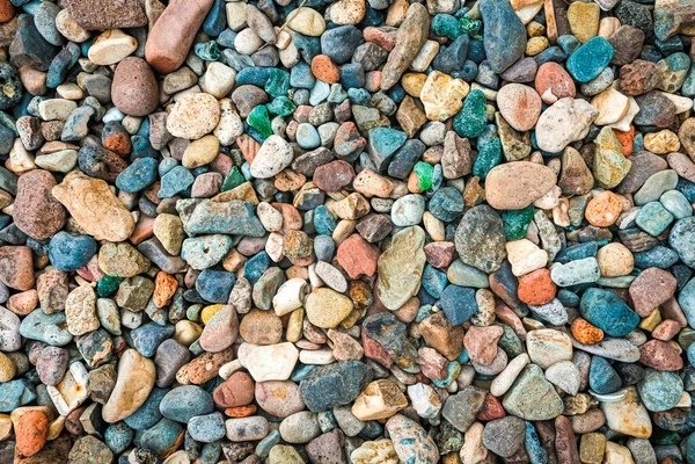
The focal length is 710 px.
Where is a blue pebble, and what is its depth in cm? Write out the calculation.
Pixel: (608, 312)
Edge pixels: (582, 296), (634, 328)
Size in the image = sqrt((634 - 582)^2 + (328 - 296)^2) = 61 px
Physical size ≈ 3.6 cm
Depth = focal length * physical size / size in the image = 710 * 3.6 / 61 = 41.9 cm
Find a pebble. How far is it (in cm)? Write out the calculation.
Pixel: (134, 87)
Edge pixels: (129, 57), (140, 115)
Size in the image = sqrt((140 - 129)^2 + (115 - 57)^2) = 59 px
Physical size ≈ 3.7 cm
Depth = focal length * physical size / size in the image = 710 * 3.7 / 59 = 44.5 cm
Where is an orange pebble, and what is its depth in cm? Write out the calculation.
Pixel: (31, 433)
Edge pixels: (26, 456), (37, 411)
Size in the image = sqrt((37 - 26)^2 + (456 - 411)^2) = 46 px
Physical size ≈ 2.8 cm
Depth = focal length * physical size / size in the image = 710 * 2.8 / 46 = 43.2 cm
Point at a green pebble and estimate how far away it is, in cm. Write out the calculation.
Pixel: (472, 115)
Edge pixels: (465, 136), (480, 91)
Size in the image = sqrt((480 - 465)^2 + (136 - 91)^2) = 47 px
Physical size ≈ 2.8 cm
Depth = focal length * physical size / size in the image = 710 * 2.8 / 47 = 42.3 cm
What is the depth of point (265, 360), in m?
0.428
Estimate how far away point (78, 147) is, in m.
0.446
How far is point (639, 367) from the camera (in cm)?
42.0
